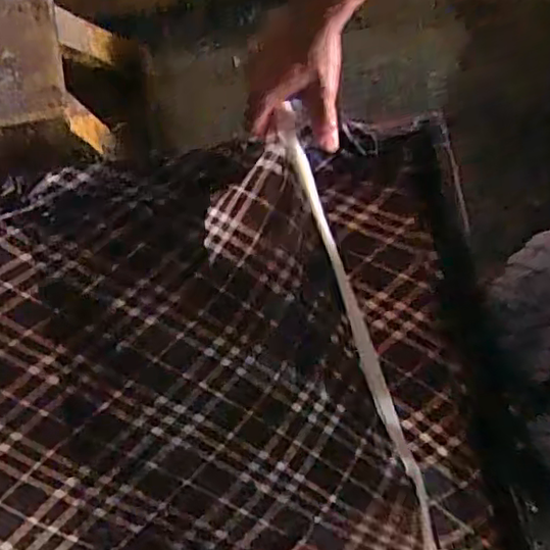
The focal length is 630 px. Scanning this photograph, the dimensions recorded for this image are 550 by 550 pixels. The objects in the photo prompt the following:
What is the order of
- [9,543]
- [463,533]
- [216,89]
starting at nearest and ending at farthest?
[9,543], [463,533], [216,89]

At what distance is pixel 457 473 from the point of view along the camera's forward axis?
2.162ft

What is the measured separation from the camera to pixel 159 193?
0.686 metres

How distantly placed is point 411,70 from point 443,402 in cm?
112.4

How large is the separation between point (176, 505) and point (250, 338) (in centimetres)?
18.6

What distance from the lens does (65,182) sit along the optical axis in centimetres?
62.8

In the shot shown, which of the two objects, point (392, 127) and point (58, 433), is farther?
point (392, 127)

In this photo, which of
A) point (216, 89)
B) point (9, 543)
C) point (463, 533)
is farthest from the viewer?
point (216, 89)

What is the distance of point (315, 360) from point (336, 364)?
0.021 meters

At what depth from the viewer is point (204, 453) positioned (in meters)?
0.636

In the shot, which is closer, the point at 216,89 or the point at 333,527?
the point at 333,527

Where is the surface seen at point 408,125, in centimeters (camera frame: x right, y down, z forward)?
(13.6, -15.5, 69.4)

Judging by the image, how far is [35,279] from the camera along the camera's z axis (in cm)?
64.2

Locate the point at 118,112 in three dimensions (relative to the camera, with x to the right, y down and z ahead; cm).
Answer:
(-36.2, -37.4, 144.2)

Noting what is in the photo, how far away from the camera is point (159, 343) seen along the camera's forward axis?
25.63 inches

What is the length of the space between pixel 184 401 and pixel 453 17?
1.278 metres

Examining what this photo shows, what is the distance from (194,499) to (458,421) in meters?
0.280

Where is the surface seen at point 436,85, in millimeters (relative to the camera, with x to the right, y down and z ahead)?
(381, -456, 1626)

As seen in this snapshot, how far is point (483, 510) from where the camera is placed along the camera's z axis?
65.2 centimetres

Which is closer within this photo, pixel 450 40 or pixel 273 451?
pixel 273 451

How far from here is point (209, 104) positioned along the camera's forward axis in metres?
1.499

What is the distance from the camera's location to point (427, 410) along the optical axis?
2.210ft

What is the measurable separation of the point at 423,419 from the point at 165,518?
0.282m
